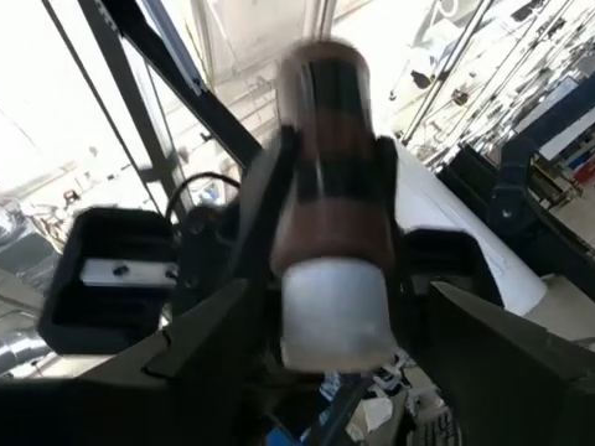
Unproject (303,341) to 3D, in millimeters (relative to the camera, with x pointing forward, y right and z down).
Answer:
(92, 1, 27)

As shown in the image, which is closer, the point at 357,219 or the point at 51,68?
the point at 357,219

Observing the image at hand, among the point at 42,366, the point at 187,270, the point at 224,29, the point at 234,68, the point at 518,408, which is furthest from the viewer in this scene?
the point at 42,366

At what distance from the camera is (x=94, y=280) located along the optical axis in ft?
0.521

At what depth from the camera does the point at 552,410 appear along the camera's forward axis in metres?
0.060

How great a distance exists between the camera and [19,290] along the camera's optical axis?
10.876ft

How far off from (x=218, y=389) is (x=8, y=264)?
289.7 cm

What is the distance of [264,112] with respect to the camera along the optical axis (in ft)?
11.422

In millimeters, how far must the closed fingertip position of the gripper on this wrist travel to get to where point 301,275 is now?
19

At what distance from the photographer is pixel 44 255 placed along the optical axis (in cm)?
256.0

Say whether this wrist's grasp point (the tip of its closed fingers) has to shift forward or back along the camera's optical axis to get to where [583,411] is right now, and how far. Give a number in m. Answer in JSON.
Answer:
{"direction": "back", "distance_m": 0.055}

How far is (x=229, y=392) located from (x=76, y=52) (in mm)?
1434

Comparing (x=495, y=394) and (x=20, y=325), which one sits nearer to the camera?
(x=495, y=394)

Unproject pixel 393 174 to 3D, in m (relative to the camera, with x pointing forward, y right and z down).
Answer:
(0.111, 0.027, -0.014)

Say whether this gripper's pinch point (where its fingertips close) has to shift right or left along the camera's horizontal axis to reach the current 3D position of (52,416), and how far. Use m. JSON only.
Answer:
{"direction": "left", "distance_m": 0.034}

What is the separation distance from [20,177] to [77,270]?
2872mm

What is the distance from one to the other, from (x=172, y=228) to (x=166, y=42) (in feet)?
1.561

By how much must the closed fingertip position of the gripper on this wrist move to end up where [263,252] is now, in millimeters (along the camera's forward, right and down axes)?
(9, -22, -12)

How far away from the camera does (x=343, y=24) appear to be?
3.263 meters

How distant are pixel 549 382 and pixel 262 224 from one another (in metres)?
0.077

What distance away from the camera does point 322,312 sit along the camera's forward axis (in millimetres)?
91

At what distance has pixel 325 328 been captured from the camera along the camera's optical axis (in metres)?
0.089

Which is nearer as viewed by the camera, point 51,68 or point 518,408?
point 518,408

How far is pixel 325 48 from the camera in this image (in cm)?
12.3

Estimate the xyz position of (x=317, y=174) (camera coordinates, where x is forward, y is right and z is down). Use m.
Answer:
(0.103, 0.005, -0.013)

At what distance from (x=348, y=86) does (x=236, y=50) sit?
3.025m

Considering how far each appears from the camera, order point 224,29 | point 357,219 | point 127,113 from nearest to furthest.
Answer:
point 357,219
point 127,113
point 224,29
